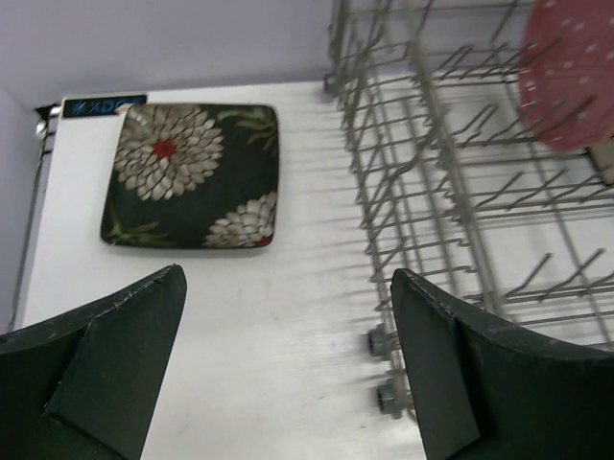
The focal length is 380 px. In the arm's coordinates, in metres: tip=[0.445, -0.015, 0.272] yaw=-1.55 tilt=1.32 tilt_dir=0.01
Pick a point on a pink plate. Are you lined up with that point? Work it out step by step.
Pink plate: pixel (566, 72)
Going straight down, the gripper lands at: (285, 355)
Offset right in the picture ≈ 0.281 m
Offset up in the picture ≈ 0.265 m
Picture right, in the arm's axes = (cos(yaw), sin(yaw)) = (cos(-1.55), sin(-1.55)) = (0.021, -1.000)
Picture up, in the arm's axes = (-sin(yaw), cos(yaw)) = (1.000, 0.021)
Move = offset right · picture right + offset up · picture up = 0.281 · (0.021, -1.000) + 0.265 · (1.000, 0.021) = (0.271, -0.275) m
Goal = tip + move = (0.445, -0.015) + (0.271, -0.275) = (0.716, -0.290) m
Length of the move = √(0.271² + (-0.275)²) = 0.386 m
Lined up (within 0.02 m)? 0.386 ≥ 0.02, so no
